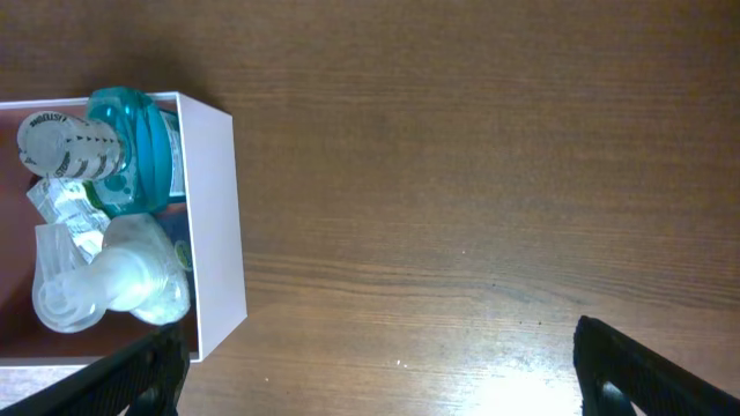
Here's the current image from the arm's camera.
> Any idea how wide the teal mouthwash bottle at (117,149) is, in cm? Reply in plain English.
The true width of the teal mouthwash bottle at (117,149) is 8.3 cm.
